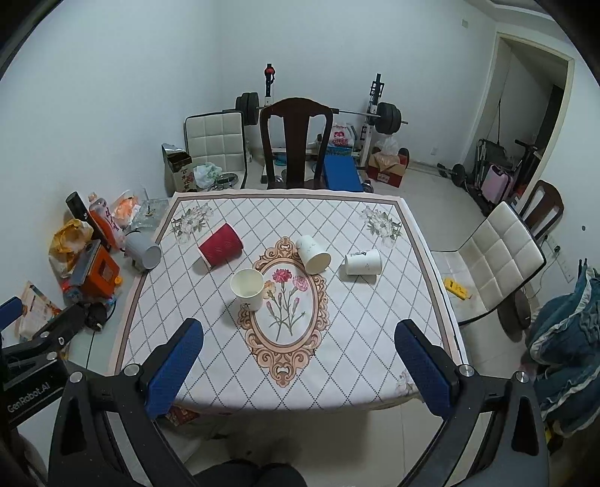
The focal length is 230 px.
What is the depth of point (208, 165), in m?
1.331
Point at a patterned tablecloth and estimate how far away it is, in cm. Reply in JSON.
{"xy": [356, 321], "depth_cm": 53.2}
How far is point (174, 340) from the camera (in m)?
0.090
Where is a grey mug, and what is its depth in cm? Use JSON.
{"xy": [142, 250], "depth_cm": 54.4}
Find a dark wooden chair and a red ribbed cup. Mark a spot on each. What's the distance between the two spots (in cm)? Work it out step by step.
Dark wooden chair: at (296, 142), depth ≈ 127.4 cm
Red ribbed cup: at (220, 245), depth ≈ 58.2 cm
Offset in the image plane ≈ 67.8 cm
Depth offset = 127.4 - 58.2 = 69.2 cm
Distance = √(offset in the image plane² + depth offset²) = √(67.8² + 69.2²) = 96.9 cm
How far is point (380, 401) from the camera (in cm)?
41.5
